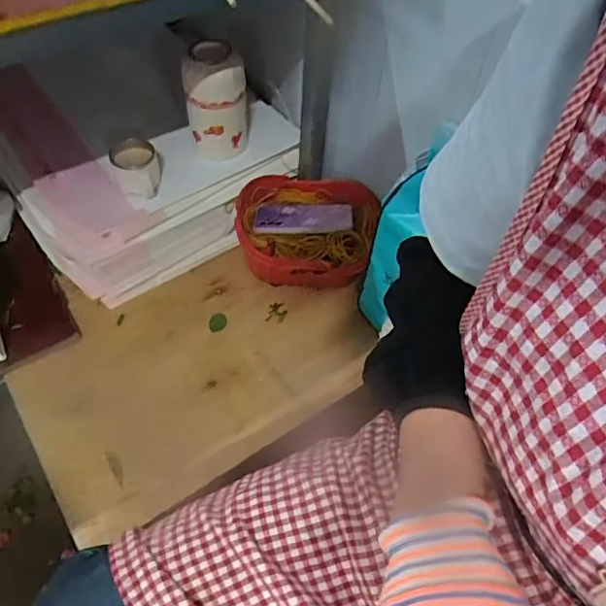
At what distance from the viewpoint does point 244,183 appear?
3.035 ft

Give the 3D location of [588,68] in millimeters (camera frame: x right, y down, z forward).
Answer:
(103, -85, 196)

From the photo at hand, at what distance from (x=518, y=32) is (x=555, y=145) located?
2.97 inches

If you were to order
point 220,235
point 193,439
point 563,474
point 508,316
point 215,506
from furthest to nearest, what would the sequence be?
1. point 220,235
2. point 193,439
3. point 215,506
4. point 508,316
5. point 563,474

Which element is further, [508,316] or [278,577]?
[278,577]

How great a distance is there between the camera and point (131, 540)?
0.480m

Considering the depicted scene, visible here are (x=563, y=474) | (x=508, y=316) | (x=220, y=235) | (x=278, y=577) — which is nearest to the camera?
(x=563, y=474)

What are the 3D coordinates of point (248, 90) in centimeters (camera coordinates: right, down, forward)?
(-8.9, -34.2, 87.0)

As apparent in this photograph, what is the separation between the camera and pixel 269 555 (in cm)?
44.0

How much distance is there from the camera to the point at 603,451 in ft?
0.668

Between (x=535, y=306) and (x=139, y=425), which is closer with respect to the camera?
(x=535, y=306)

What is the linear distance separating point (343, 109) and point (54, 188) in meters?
0.464

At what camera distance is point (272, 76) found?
90.4 cm

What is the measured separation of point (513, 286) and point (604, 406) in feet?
0.193

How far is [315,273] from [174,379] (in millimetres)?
272

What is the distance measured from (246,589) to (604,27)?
436 millimetres

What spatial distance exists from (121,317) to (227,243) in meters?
0.222

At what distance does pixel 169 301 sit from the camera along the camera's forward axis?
89.0 cm

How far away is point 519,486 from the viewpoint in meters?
0.248

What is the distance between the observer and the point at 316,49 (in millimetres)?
744

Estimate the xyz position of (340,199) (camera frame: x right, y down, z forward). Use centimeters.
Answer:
(6.3, -17.5, 91.4)

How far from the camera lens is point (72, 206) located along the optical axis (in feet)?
2.612

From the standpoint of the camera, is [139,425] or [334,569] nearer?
[334,569]
